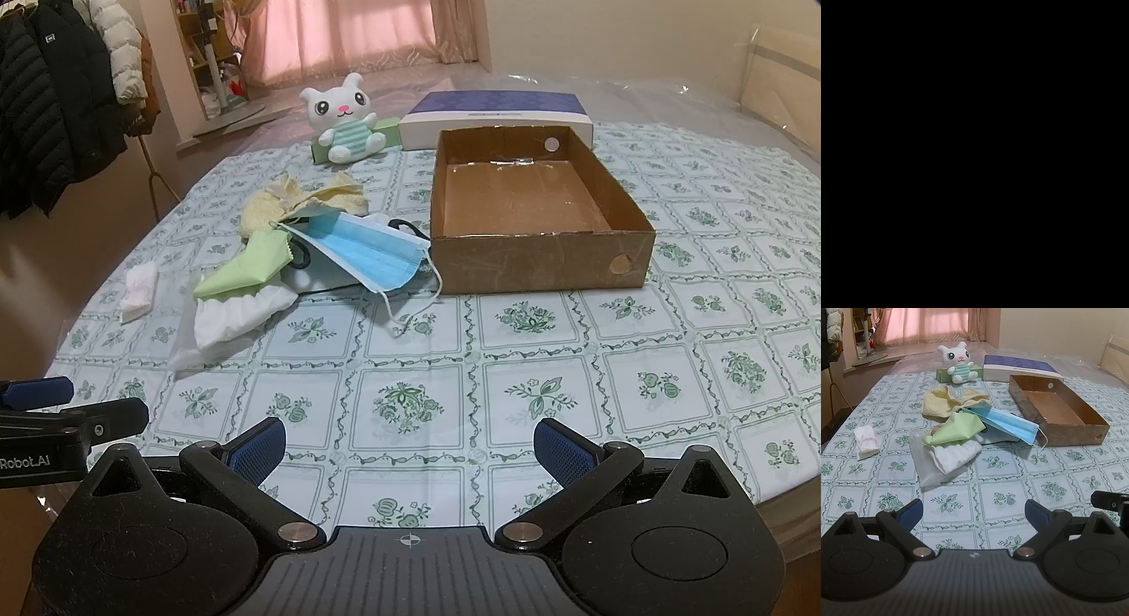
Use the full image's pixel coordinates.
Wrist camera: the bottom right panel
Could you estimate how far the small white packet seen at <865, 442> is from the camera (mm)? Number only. 358
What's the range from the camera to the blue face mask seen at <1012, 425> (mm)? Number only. 402
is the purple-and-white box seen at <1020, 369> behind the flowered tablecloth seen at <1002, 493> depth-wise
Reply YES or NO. YES
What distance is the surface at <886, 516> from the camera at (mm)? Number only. 82
